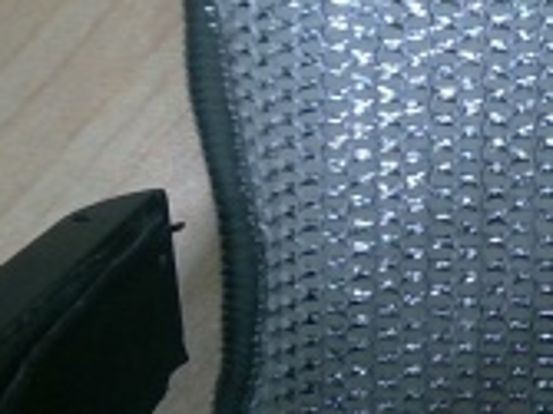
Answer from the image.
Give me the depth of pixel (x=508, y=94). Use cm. Roughly 9.5 cm
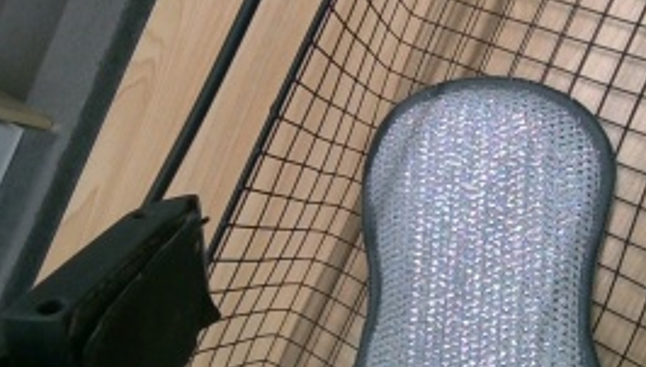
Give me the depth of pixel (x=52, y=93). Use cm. Roughly 139.0 cm
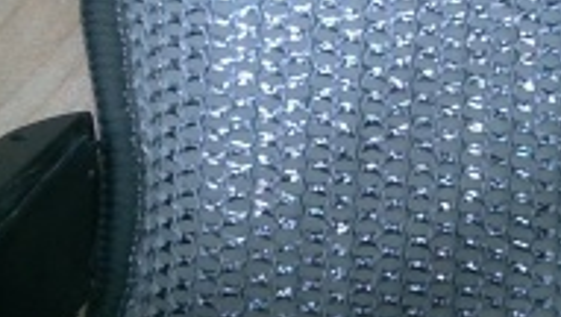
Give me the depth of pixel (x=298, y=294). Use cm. Roughly 8.2 cm
